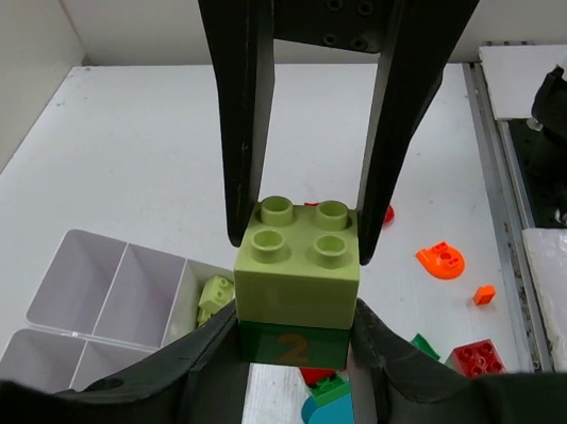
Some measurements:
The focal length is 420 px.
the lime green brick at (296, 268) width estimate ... 31 mm
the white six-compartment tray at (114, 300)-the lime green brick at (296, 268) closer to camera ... the lime green brick
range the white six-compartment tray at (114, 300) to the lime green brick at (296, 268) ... 310 mm
